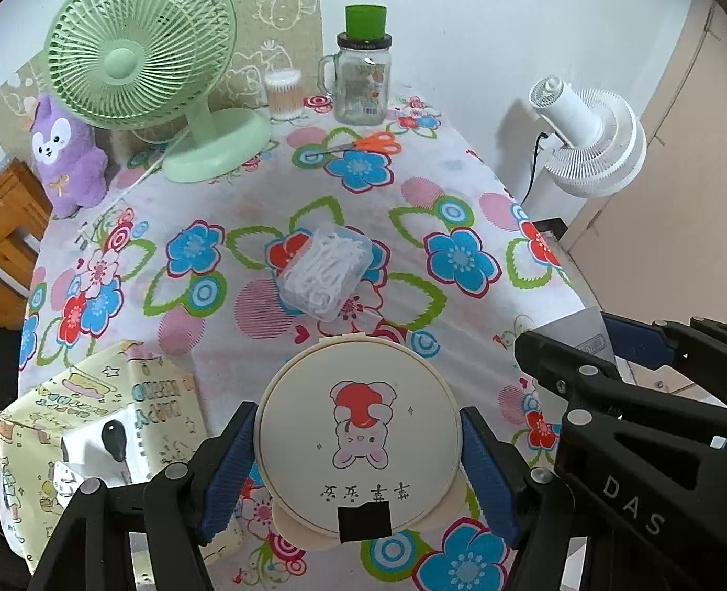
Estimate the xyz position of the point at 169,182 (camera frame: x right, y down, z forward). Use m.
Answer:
(-0.273, -0.168, 0.378)

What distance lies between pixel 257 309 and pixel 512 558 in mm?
324

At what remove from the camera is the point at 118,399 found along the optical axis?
19.8 centimetres

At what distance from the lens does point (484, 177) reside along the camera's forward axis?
39.0cm

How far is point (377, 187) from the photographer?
1.202 ft

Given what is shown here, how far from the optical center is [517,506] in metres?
0.060

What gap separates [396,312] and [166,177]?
380mm

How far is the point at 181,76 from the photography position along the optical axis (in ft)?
0.716

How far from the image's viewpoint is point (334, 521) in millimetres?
87

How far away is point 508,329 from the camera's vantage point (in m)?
0.285

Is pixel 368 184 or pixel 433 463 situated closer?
pixel 433 463

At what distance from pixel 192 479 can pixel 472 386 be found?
0.239m

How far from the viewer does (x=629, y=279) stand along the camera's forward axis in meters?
0.968

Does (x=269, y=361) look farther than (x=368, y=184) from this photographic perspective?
No

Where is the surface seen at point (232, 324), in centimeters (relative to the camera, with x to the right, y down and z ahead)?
(-12.1, 2.5, 27.9)

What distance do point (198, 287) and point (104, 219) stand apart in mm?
242

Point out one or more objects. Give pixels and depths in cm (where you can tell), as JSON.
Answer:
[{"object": "round cream compact case", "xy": [357, 442], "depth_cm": 10.0}, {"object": "green desk fan", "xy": [155, 63]}, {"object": "cotton swab tub", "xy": [283, 94], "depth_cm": 40.1}, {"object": "patterned yellow storage box", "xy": [92, 429], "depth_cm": 20.9}, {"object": "flowered tablecloth", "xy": [458, 261], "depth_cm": 32.0}, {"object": "purple plush", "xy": [68, 157]}]

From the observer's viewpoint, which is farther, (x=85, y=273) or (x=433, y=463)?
(x=85, y=273)
